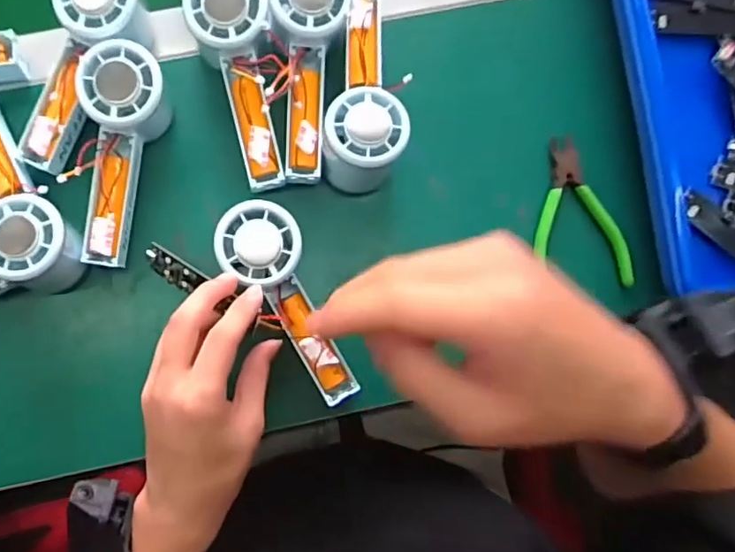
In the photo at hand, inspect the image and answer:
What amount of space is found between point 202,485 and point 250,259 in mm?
144

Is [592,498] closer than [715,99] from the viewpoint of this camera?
Yes

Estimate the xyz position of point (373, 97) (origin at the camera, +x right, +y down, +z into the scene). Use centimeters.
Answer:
(0.1, -12.2, 39.1)

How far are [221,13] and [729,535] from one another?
426 mm

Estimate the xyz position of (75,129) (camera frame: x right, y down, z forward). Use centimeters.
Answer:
(-21.7, -10.8, 38.9)

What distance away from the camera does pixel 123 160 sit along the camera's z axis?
1.239 feet

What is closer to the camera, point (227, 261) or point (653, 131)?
point (227, 261)

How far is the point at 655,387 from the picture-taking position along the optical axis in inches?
9.76

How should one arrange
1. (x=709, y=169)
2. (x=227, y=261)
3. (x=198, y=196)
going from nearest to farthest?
(x=227, y=261), (x=198, y=196), (x=709, y=169)

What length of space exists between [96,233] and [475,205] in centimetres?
28.6

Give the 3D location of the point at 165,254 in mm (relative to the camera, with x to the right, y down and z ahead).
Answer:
(-139, -15, 364)

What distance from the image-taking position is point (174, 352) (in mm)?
315

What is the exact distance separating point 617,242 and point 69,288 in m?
0.419

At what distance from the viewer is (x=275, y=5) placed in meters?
0.387

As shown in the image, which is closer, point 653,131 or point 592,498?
point 592,498

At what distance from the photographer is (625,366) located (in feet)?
0.778

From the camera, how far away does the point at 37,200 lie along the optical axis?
0.346m

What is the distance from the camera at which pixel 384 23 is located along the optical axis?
430mm

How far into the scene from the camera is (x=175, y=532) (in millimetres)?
317

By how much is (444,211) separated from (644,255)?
0.152m

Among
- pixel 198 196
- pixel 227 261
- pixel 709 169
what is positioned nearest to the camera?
pixel 227 261

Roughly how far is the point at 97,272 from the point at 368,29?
0.897 feet

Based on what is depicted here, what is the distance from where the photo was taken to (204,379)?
0.306m
